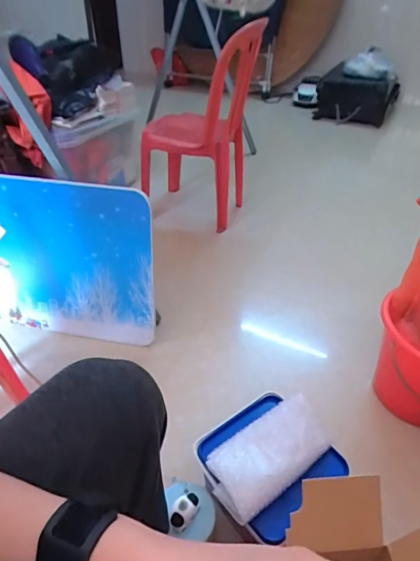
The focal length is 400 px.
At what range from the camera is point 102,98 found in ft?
4.218

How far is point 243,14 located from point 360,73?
4.157ft

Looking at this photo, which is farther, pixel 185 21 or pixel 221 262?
pixel 185 21

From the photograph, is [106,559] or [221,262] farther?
[221,262]

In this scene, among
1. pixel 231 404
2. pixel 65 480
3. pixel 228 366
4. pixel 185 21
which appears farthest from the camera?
pixel 185 21

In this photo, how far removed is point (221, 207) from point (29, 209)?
686 mm

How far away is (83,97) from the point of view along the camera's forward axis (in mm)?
1157

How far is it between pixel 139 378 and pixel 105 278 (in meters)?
0.534

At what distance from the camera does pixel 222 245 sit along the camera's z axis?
51.03 inches

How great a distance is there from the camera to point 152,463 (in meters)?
0.342

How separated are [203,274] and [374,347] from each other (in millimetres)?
507

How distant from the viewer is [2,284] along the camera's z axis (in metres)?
0.936

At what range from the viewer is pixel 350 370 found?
2.961ft

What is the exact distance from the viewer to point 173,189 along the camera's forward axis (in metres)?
1.663

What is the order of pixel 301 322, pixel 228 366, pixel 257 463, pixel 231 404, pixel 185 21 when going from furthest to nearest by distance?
1. pixel 185 21
2. pixel 301 322
3. pixel 228 366
4. pixel 231 404
5. pixel 257 463

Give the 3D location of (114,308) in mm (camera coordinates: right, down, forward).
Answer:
(-221, 65, 918)

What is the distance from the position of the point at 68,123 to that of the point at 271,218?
2.353 feet

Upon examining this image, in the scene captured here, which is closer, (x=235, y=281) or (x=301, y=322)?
(x=301, y=322)

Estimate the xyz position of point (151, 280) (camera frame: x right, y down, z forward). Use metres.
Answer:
(-0.133, 0.001, 0.897)

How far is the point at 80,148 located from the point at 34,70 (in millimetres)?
268

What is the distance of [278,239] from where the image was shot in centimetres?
130.2

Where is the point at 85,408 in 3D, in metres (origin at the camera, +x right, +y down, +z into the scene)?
(-0.107, 0.110, 0.340)

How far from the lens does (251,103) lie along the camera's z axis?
2643 millimetres
